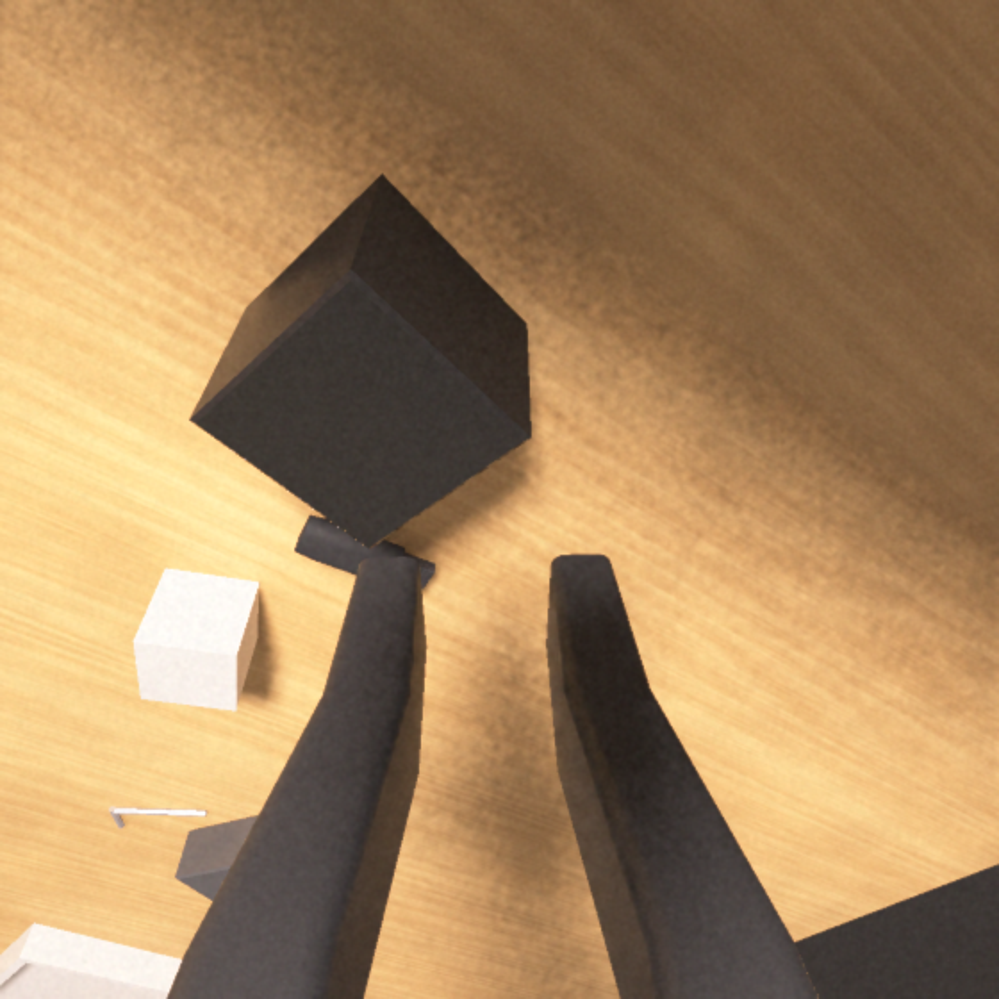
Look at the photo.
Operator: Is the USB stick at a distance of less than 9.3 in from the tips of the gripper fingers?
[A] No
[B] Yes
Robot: [B] Yes
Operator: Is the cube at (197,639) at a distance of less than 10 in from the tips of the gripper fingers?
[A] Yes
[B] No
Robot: [A] Yes
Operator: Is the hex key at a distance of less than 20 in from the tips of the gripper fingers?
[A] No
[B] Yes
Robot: [B] Yes
